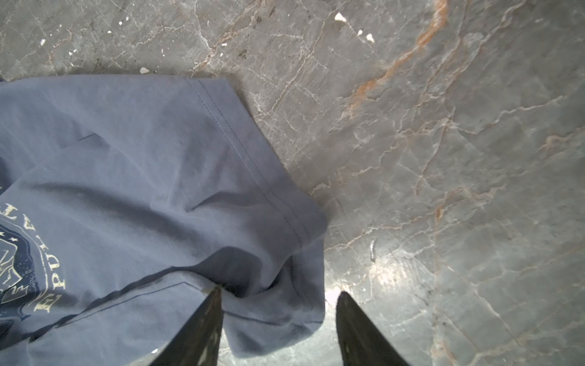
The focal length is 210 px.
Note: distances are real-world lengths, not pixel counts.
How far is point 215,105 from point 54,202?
17.6 centimetres

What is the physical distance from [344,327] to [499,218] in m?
0.119

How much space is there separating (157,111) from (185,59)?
46 millimetres

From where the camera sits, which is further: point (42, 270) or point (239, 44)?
point (42, 270)

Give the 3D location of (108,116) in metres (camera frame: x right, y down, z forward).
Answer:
(-0.143, -0.053, 0.171)

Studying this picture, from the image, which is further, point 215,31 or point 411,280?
point 215,31

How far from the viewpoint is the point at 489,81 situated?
122mm

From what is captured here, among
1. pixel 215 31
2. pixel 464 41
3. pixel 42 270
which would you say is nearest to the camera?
pixel 464 41

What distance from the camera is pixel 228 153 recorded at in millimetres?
155

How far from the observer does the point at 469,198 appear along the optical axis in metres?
0.126

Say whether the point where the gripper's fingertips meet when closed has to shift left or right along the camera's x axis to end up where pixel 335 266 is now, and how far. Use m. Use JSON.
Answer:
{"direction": "right", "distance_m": 0.039}

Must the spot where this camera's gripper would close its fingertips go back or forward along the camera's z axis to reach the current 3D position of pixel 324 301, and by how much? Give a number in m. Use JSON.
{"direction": "forward", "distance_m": 0.051}

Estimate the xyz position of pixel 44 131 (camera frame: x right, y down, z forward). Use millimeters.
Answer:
(-220, -45, 190)

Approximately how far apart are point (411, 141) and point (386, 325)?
0.116 meters

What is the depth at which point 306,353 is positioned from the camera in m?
0.150

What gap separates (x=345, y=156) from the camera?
0.141m

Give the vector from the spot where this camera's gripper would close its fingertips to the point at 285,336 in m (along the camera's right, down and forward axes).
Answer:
(0.005, 0.051, 0.051)

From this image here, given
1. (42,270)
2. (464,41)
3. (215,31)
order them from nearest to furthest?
(464,41) → (215,31) → (42,270)

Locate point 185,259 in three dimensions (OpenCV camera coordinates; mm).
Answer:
(-75, 56, 161)

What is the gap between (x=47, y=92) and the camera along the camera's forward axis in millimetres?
181

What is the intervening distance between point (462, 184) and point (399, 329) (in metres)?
0.098

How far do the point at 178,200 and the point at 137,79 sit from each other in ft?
0.328

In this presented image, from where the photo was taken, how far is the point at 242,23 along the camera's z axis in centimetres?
15.3

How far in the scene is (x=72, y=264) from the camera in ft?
0.645

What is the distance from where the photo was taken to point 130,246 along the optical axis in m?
0.171

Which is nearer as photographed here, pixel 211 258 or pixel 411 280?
pixel 411 280

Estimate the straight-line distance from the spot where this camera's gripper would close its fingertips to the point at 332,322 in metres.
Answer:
0.077
